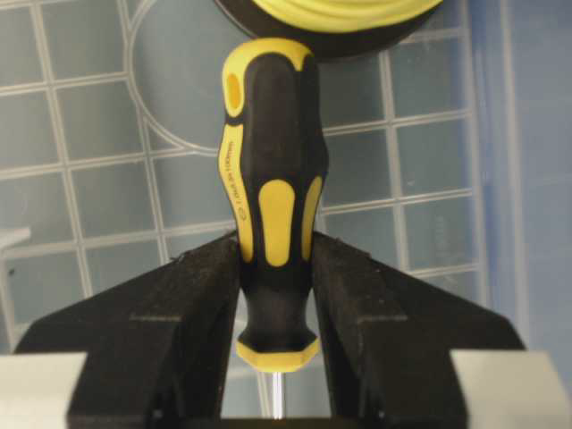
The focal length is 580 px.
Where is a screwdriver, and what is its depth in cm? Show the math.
Pixel: (273, 155)
Edges: (273, 38), (273, 372)
Span in the image = 372 − 38 = 334 px
Real span ≈ 7.5 cm
Distance = focal length × real span / span in the image = 580 × 7.5 / 334 = 13.0 cm
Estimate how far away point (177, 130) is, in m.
0.186
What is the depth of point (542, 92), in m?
0.196
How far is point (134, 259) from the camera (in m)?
0.191
